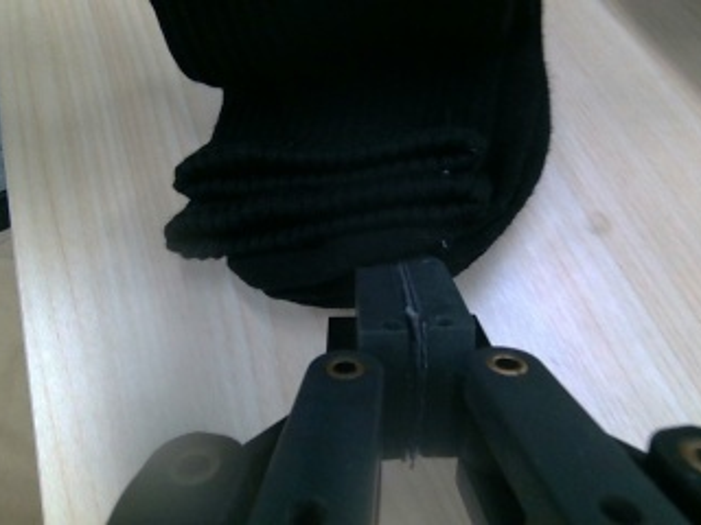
- Pixel (x=660, y=84) from pixel (x=447, y=337), distance? Give it in centimeters. No need to be exact. Just the number.
= 11
- Judging from the image, how far is pixel (x=5, y=125) from pixel (x=603, y=316)? Give it in centimeters. No need to be exact. Just the number.
= 19
- depth from camera for pixel (x=158, y=64)
Give it in centimeters. No need to be exact. Just the number.
= 16
- How far does the camera sit from pixel (x=539, y=320)? Give it in centimeters. No need to be exact. Just the number.
= 11
- Judging from the image, how far is pixel (x=158, y=64) from pixel (x=539, y=320)? Give it in centimeters. No need to be exact. Just the number.
= 14
